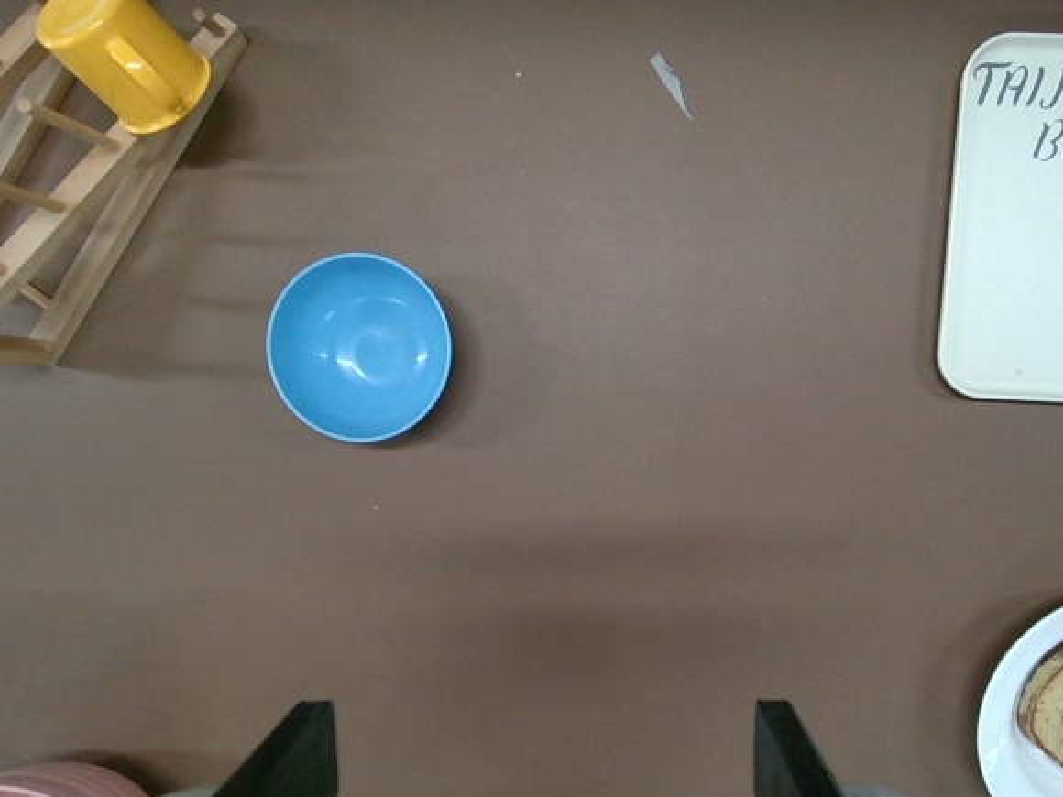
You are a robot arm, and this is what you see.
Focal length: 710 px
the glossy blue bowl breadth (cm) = 13.7
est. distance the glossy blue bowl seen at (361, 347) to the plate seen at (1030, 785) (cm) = 61.6
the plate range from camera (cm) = 54.0
